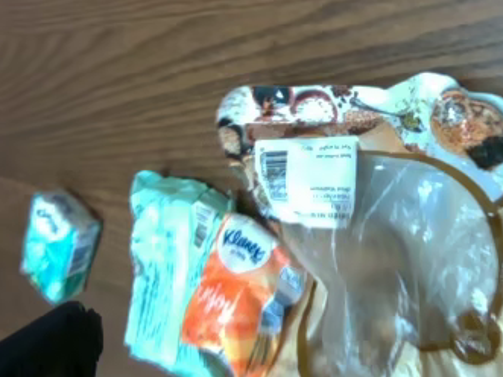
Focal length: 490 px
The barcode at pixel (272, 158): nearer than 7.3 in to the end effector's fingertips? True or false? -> true
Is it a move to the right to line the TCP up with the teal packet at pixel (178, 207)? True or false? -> false
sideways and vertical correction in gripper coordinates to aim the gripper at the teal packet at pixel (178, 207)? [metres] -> left 0.083 m, then down 0.081 m
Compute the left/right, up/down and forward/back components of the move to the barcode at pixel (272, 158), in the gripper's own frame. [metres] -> left 0.021 m, then down 0.026 m, then forward 0.131 m
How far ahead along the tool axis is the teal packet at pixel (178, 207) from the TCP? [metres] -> 0.178 m
